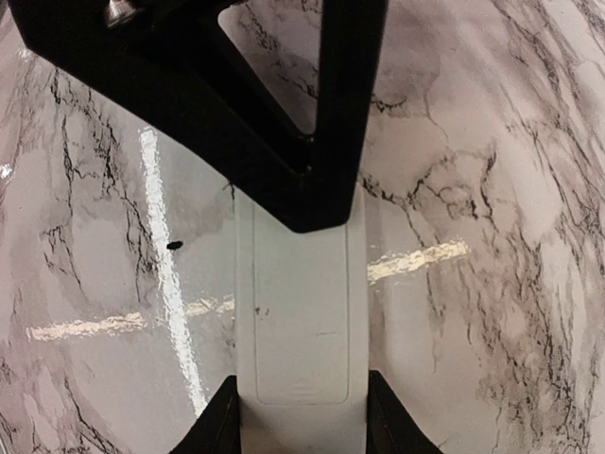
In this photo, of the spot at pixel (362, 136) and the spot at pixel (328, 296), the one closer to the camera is the spot at pixel (362, 136).
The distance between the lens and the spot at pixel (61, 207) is 10.9 cm.
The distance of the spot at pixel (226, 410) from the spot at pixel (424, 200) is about 9.0 cm.
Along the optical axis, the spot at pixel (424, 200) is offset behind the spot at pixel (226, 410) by 3.4 cm.
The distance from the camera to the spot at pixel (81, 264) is 10.5 cm.
